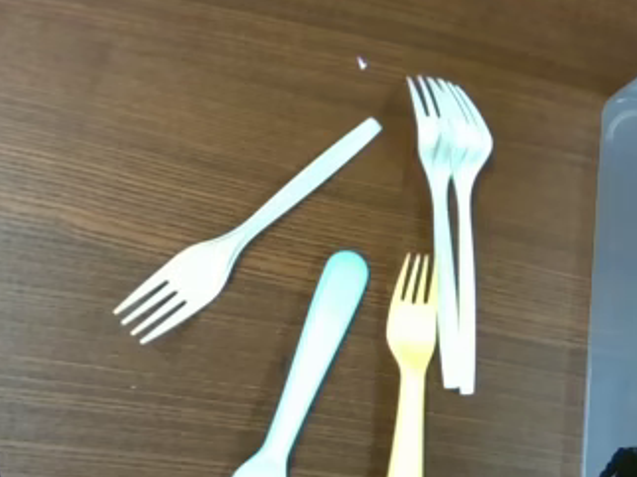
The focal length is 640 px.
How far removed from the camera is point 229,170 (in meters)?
0.318

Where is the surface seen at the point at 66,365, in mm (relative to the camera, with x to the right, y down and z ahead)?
(-112, 56, 279)

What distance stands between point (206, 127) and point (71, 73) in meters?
0.069

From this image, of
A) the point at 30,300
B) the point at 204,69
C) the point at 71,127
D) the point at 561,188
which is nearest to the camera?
the point at 30,300

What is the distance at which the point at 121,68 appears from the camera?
31.7 cm

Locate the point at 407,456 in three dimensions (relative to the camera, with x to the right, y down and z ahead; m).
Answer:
(0.042, 0.103, 0.299)

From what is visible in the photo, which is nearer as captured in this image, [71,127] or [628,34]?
[71,127]

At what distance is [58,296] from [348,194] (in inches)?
5.82

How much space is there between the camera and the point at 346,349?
311mm

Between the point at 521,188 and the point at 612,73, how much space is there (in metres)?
0.102

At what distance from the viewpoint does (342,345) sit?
31.1 centimetres

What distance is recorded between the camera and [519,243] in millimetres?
346

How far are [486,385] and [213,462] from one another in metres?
0.140

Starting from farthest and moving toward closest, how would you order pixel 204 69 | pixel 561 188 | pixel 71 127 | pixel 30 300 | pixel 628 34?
pixel 628 34, pixel 561 188, pixel 204 69, pixel 71 127, pixel 30 300

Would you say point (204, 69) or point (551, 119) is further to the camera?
point (551, 119)

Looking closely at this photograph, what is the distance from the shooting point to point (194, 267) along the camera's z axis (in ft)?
0.980

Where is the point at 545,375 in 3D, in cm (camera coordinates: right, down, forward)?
(11.8, 7.1, 33.2)

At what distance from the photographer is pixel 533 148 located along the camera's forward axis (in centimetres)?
36.2

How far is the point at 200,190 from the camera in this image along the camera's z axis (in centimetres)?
31.2

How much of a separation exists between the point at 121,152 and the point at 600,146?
26.6 centimetres

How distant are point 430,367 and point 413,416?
1.09 inches

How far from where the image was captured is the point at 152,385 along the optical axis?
286 mm

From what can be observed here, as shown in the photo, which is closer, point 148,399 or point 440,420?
point 148,399
